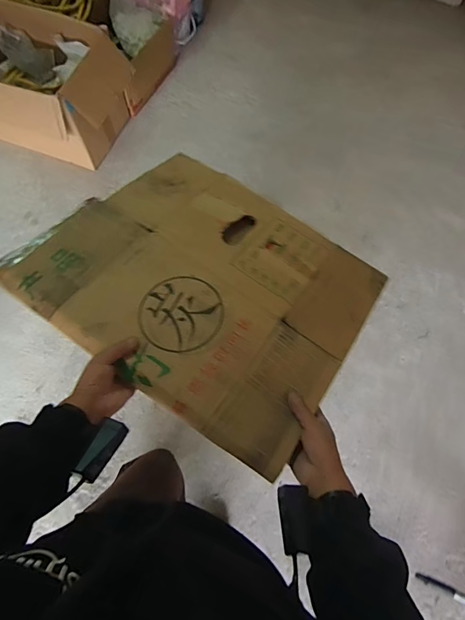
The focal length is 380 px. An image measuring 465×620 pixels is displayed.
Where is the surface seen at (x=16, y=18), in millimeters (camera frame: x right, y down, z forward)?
(-906, -1231, 1645)

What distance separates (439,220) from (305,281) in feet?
4.70

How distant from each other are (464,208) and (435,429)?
1062 mm

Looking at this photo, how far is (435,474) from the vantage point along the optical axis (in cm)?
132.8

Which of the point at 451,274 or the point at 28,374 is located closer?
the point at 28,374

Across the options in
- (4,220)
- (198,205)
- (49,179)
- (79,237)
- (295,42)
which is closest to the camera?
(79,237)

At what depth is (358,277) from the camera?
67.4 centimetres

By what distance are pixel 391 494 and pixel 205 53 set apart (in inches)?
90.35

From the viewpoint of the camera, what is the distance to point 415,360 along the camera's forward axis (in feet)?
4.81

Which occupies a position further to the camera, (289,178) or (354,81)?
(354,81)

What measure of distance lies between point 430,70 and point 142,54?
168.9 centimetres

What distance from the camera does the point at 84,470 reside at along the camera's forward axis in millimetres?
446

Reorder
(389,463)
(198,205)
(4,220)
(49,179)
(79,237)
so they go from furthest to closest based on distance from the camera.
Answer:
(49,179)
(4,220)
(389,463)
(198,205)
(79,237)

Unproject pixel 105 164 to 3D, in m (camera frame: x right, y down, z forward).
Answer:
(-0.575, -0.666, 1.774)

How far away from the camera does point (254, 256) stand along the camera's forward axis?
2.140 feet

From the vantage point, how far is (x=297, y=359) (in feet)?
1.86

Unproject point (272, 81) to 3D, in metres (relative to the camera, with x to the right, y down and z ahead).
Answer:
(0.218, -1.237, 2.049)

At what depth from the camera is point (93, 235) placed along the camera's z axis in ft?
2.03

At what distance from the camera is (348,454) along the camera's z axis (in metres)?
1.37

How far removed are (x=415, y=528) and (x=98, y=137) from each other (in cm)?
190.5

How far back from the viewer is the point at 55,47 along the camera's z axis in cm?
167.4

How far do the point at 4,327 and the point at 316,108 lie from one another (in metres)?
1.79

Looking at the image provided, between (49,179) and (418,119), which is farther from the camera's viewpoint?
(418,119)
